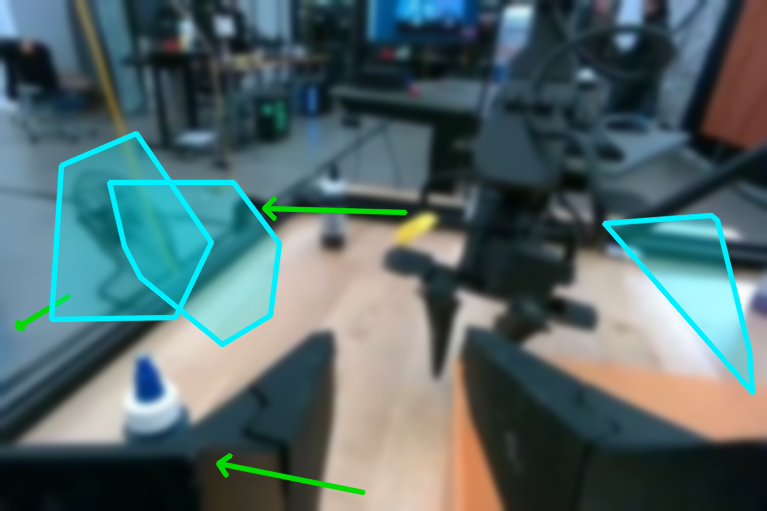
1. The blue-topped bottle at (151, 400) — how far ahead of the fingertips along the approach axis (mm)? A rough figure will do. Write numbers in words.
One hundred two millimetres.
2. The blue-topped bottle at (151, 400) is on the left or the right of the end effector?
Left.
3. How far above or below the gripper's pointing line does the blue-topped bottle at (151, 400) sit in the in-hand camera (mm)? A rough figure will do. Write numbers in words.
Down: ninety-five millimetres.
